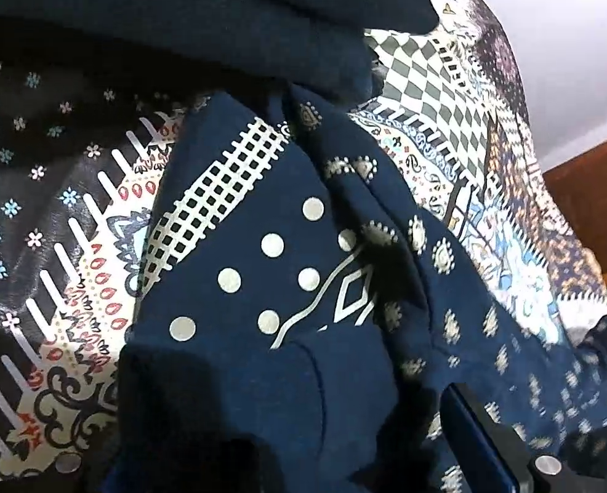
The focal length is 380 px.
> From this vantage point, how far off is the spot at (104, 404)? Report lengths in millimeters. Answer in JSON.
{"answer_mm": 94}
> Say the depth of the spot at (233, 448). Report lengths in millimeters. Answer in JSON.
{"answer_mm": 85}
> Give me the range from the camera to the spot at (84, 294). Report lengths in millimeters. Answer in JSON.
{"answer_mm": 102}
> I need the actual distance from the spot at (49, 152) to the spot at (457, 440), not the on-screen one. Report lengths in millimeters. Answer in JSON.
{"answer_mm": 161}
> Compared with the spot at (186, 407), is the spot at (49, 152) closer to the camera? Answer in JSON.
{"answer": false}
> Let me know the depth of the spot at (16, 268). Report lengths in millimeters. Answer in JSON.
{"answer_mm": 92}
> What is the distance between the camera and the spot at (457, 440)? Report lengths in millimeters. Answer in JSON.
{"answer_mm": 88}
